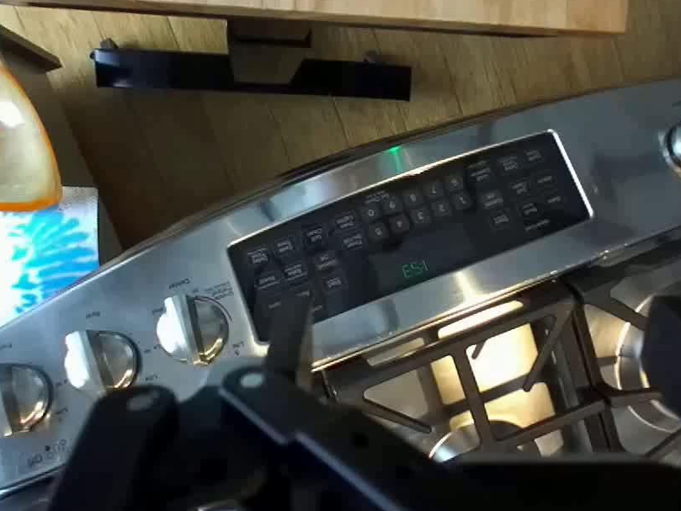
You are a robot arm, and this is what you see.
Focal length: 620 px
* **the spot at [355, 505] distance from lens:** 0.084 metres.
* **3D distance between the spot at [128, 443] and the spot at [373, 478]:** 0.041 metres.
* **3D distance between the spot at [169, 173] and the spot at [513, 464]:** 1.046 metres.
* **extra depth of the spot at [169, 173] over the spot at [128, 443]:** 0.976 metres.
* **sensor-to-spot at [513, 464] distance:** 0.096 metres.
